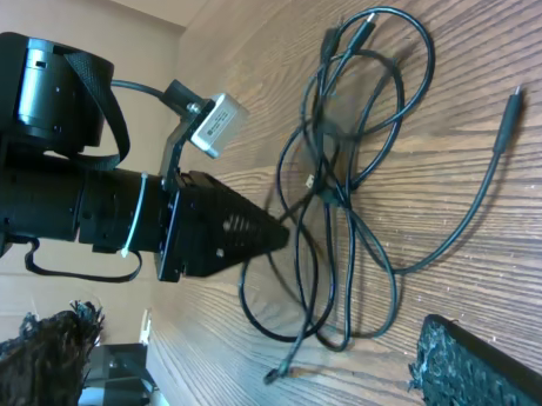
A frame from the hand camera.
(1) Along the approach axis only, how far from the fingertips to the small plug at column 510, row 118?
a. 15.7 cm b. 34.3 cm
Solution: a
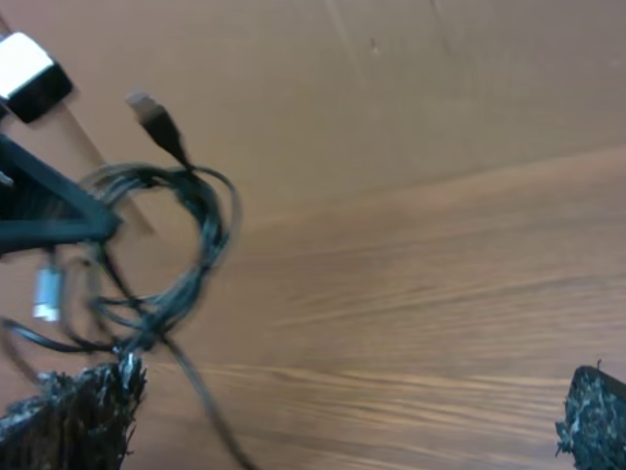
(2) Along the approach axis only, how far from the fingertips to the small plug at column 152, row 117?
a. 10.4 cm b. 19.1 cm
Solution: b
